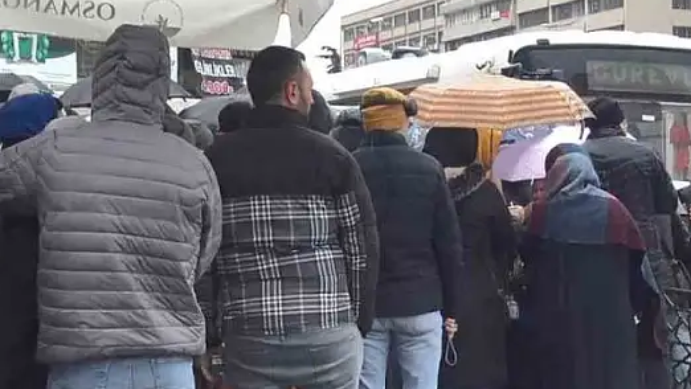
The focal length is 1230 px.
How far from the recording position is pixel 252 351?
166 inches

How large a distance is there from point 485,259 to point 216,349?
1.86 meters

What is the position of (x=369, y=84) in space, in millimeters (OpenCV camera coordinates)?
(301, -1329, 14844)

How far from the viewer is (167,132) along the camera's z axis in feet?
12.8

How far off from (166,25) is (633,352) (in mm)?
3177

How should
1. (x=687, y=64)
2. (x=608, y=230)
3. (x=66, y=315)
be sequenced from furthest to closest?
(x=687, y=64)
(x=608, y=230)
(x=66, y=315)

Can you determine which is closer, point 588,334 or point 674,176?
point 588,334

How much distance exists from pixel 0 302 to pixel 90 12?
3753 millimetres

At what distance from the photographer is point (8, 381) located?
12.3 ft

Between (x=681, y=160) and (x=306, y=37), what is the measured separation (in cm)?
650

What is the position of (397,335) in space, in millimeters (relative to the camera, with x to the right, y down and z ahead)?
(223, 600, 5225)

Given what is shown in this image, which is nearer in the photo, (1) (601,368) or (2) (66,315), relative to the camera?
(2) (66,315)

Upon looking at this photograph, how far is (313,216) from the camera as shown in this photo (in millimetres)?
4266

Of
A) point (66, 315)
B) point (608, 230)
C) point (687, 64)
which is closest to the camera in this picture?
point (66, 315)

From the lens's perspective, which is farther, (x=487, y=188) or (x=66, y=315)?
(x=487, y=188)

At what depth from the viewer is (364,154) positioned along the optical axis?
523cm

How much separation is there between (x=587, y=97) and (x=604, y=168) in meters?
4.42

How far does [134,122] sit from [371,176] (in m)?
1.57

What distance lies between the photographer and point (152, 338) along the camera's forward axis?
3.62 metres

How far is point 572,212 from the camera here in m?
5.76

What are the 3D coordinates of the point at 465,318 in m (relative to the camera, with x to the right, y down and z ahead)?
(0.57, 0.59, 5.86)

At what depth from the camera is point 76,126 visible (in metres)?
3.75

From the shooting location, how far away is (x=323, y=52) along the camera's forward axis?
25.3 m
